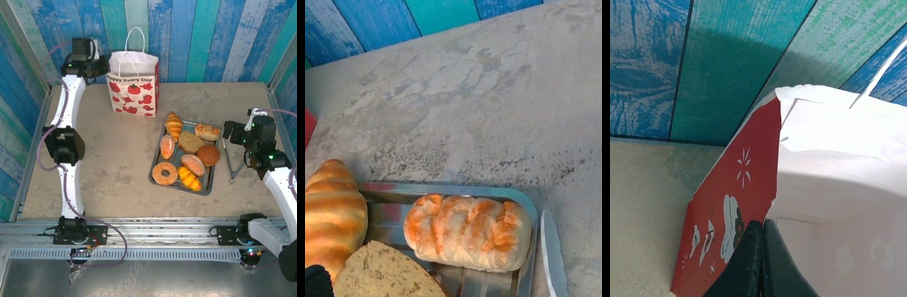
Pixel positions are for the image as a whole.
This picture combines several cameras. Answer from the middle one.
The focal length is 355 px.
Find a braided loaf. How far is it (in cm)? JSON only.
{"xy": [468, 232], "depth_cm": 28.5}
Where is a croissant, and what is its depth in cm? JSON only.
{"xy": [326, 216], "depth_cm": 33.4}
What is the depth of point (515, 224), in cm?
28.5
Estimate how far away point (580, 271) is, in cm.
30.1
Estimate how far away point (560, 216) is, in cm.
33.0
